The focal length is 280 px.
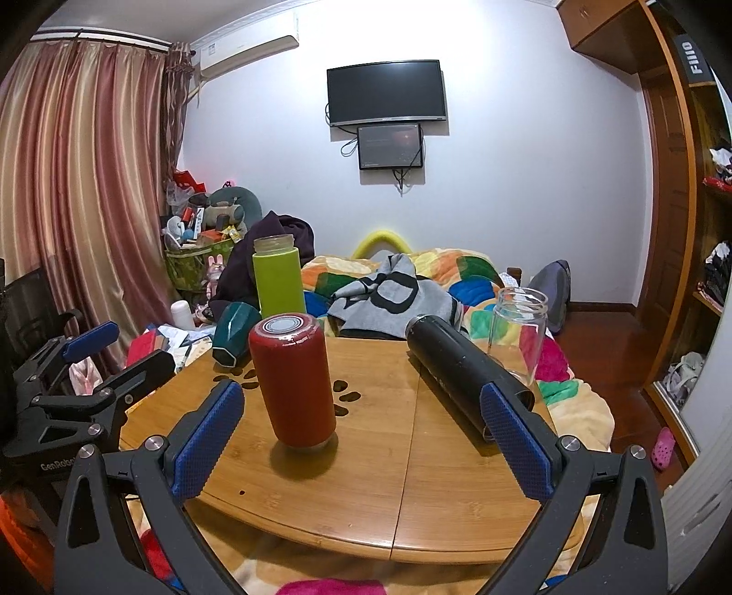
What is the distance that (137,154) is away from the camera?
1.341 meters

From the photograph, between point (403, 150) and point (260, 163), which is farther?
point (260, 163)

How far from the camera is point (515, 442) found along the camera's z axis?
0.245 feet

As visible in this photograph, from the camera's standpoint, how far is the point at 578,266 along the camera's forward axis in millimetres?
1606

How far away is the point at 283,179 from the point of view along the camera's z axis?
182.6 centimetres

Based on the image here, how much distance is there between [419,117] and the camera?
142.5 cm

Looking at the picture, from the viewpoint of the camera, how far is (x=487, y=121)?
138.8cm

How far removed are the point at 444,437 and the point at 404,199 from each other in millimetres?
1702

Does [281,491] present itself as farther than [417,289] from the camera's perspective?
No

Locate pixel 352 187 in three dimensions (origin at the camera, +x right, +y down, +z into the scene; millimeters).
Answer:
(-48, -773, 1770)

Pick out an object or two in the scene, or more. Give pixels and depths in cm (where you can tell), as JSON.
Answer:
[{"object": "clear glass jar", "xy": [519, 330]}, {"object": "black bottle", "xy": [467, 371], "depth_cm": 26.5}]

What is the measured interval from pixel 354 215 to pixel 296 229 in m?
0.763

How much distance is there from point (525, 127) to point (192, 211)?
242.7 cm

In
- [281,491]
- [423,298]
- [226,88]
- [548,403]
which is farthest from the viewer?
[226,88]

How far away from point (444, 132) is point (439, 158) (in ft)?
0.610

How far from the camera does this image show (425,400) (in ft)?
1.014

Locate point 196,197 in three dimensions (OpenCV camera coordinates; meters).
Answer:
(-1.259, -0.830, 1.824)

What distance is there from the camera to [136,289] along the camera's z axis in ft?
4.708
